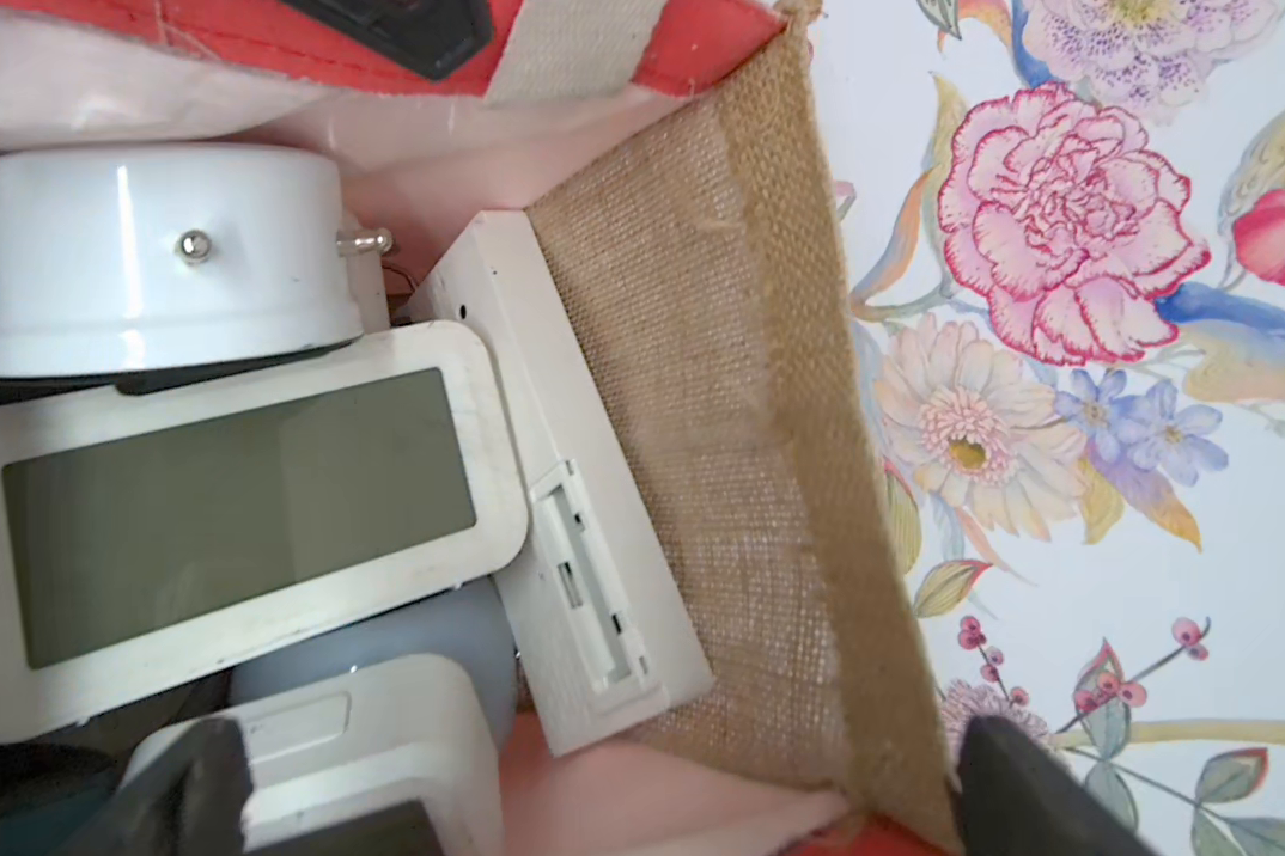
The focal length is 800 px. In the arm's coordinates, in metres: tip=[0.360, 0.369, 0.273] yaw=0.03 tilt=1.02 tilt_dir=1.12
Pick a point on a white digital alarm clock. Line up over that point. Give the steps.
White digital alarm clock: at (225, 519)
Where the gripper would land: (296, 720)
Error right in the picture ~ -0.019 m
Error up in the picture ~ 0.043 m
Picture right, in the arm's axes = (cos(yaw), sin(yaw)) = (cos(0.03), sin(0.03)) = (1.000, 0.030)
Picture up, in the arm's axes = (-sin(yaw), cos(yaw)) = (-0.030, 1.000)
Move = error right * picture right + error up * picture up = -0.019 * (1.000, 0.030) + 0.043 * (-0.030, 1.000) = (-0.020, 0.042) m
Goal = tip + move = (0.360, 0.369) + (-0.020, 0.042) = (0.340, 0.411) m
Distance to move = sqrt((-0.020)**2 + 0.042**2) = 0.047 m
Already lined up (within 0.02 m)? 0.047 >= 0.02, so no
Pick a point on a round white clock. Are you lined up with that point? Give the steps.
Round white clock: at (156, 256)
Where the gripper would land: (296, 720)
Error right in the picture ~ -0.049 m
Error up in the picture ~ 0.085 m
Picture right, in the arm's axes = (cos(yaw), sin(yaw)) = (cos(0.03), sin(0.03)) = (1.000, 0.030)
Picture up, in the arm's axes = (-sin(yaw), cos(yaw)) = (-0.030, 1.000)
Move = error right * picture right + error up * picture up = -0.049 * (1.000, 0.030) + 0.085 * (-0.030, 1.000) = (-0.052, 0.084) m
Goal = tip + move = (0.360, 0.369) + (-0.052, 0.084) = (0.308, 0.453) m
Distance to move = sqrt((-0.052)**2 + 0.084**2) = 0.099 m
Lined up (within 0.02 m)? 0.099 >= 0.02, so no
